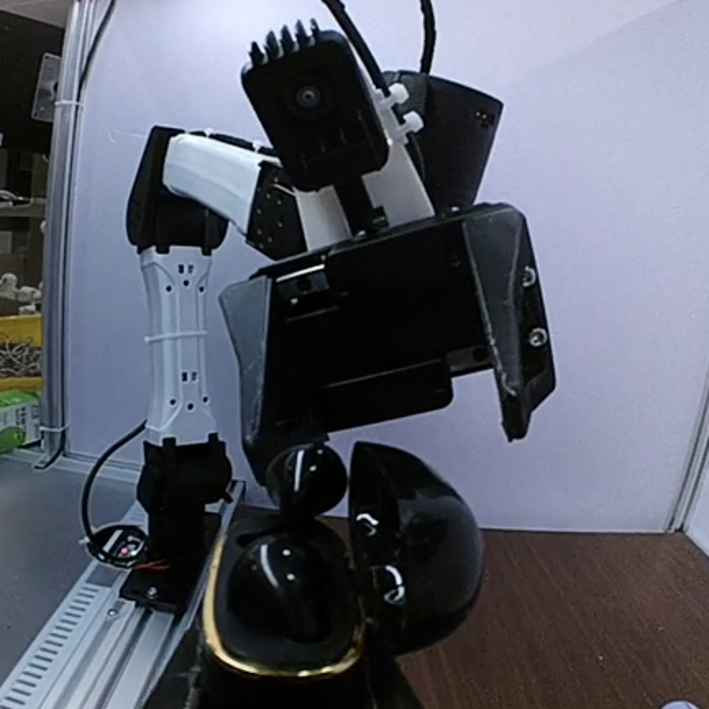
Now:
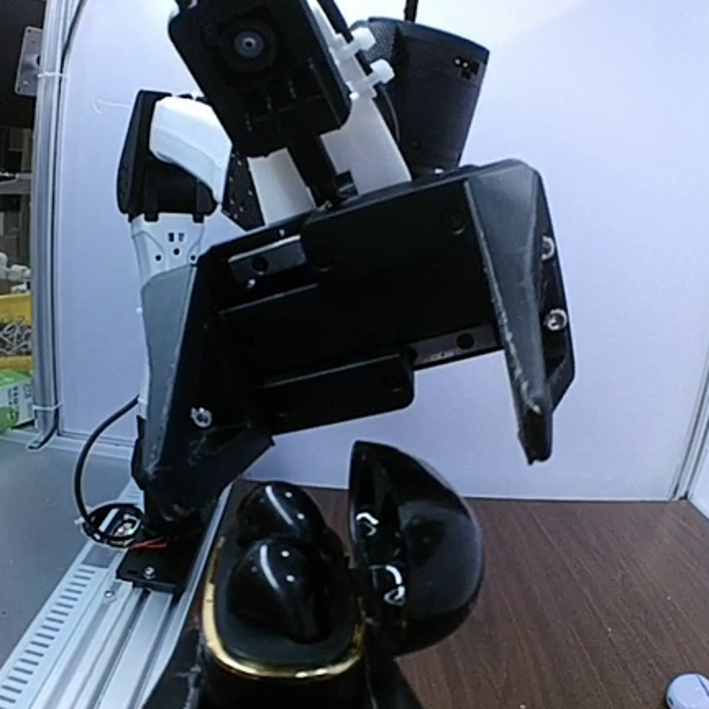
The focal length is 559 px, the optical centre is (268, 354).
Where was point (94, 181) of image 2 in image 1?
[107, 209]
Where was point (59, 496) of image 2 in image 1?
[65, 516]
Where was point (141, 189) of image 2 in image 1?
[154, 222]
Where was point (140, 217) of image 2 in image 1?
[151, 249]
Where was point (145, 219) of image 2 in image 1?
[156, 251]
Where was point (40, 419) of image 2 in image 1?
[46, 440]
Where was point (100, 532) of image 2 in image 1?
[104, 552]
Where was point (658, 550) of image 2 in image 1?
[652, 581]
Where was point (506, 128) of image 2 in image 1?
[512, 172]
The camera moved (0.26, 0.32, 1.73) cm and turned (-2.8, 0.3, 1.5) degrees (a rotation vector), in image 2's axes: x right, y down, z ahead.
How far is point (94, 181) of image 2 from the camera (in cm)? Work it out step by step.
Match in image 1: (107, 209)
Lens distortion: too large to triangulate
Depth ≈ 70.7 cm
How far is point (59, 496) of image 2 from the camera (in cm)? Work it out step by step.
Match in image 1: (65, 516)
Lens distortion: too large to triangulate
Depth ≈ 63.4 cm
